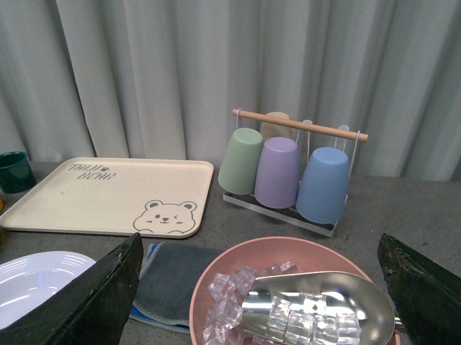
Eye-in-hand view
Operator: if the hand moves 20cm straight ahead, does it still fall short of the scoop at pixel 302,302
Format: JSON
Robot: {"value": false}
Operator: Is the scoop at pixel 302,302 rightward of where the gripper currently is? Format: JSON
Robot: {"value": true}
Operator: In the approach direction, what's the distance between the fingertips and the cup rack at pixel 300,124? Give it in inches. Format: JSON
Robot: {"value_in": 15.9}
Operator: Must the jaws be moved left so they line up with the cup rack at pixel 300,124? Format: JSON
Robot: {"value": false}
